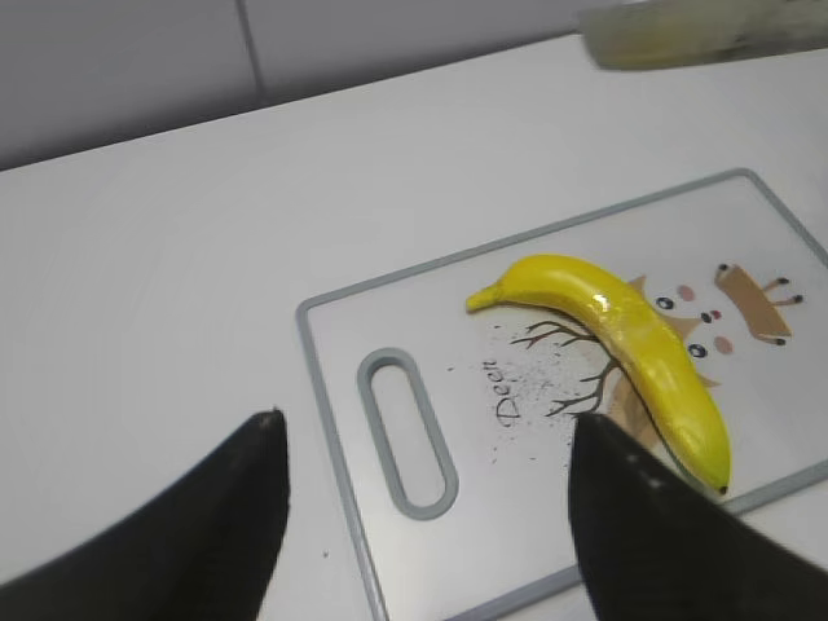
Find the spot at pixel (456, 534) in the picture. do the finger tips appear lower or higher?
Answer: The finger tips are higher in the picture.
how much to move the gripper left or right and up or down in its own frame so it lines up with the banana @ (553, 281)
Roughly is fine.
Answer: It's 8 centimeters right and 7 centimeters down.
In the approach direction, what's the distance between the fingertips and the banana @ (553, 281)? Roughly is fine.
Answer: About 29 centimeters along the axis.
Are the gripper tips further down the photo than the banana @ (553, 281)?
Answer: Yes.
